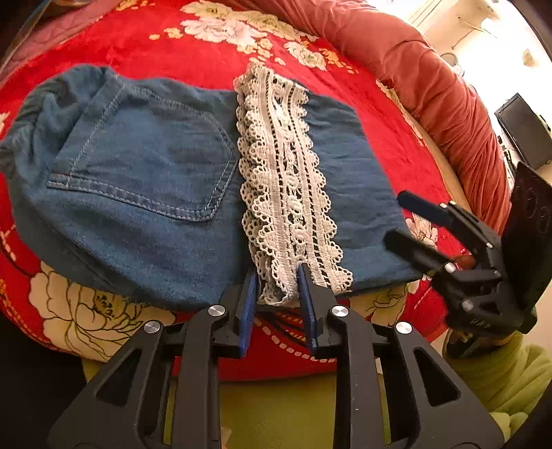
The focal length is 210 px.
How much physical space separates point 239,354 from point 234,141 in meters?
0.136

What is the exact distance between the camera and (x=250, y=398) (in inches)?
4.52

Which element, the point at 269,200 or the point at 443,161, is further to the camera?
the point at 443,161

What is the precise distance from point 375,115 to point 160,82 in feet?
1.281

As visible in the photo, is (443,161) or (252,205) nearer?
(252,205)

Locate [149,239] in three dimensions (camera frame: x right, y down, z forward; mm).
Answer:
(-60, 9, 88)

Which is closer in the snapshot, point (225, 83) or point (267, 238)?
point (267, 238)

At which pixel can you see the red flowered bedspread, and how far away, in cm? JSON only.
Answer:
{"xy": [193, 51], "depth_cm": 20.0}

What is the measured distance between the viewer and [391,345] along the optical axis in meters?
0.060

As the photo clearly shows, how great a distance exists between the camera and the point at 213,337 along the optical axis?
0.066m

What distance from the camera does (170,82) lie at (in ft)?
0.453

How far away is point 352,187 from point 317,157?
45mm

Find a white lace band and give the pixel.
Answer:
[285,193]

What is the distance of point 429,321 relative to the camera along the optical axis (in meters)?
0.188

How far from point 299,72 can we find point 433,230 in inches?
13.03

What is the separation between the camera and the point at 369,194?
195mm

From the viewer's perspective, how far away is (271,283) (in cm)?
10.7

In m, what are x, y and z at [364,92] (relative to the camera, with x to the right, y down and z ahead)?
(0.207, -0.297, 0.397)

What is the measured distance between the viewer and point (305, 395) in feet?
0.425
